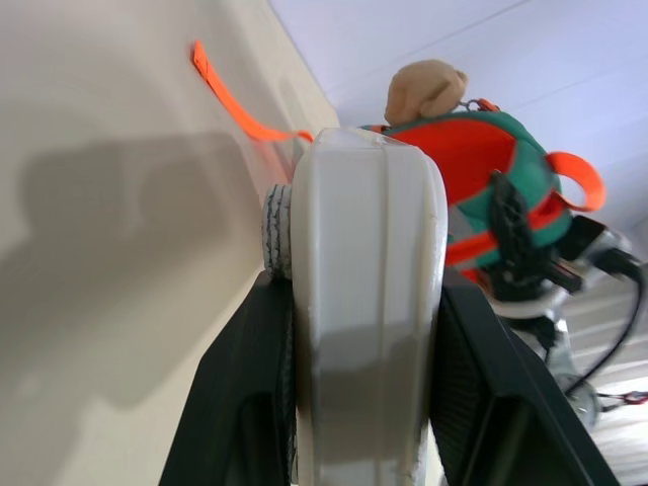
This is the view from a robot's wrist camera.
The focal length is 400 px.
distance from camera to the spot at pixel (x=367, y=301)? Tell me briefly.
Roughly 6.8 cm.
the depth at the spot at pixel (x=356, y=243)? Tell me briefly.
Estimated at 6.8 cm.
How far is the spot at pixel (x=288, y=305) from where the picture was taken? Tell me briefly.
Somewhere near 7.0 cm.
